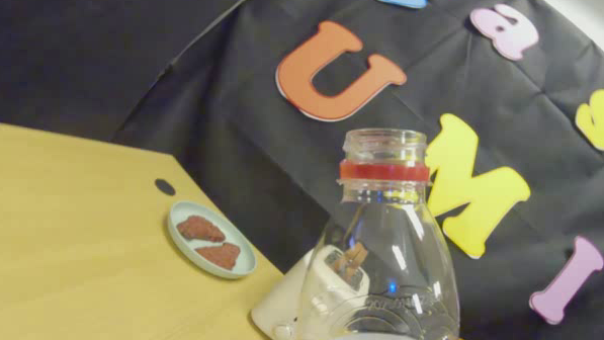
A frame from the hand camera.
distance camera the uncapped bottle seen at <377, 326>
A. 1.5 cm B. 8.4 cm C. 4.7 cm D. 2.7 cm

B

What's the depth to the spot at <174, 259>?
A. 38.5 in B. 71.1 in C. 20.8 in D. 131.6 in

C

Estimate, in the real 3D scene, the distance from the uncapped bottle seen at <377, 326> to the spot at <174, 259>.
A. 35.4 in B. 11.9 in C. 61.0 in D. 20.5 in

D

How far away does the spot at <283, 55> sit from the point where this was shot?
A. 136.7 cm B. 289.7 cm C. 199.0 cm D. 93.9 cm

D

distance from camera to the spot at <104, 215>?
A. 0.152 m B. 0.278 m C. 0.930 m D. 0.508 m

D

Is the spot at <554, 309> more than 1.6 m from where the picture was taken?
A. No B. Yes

A

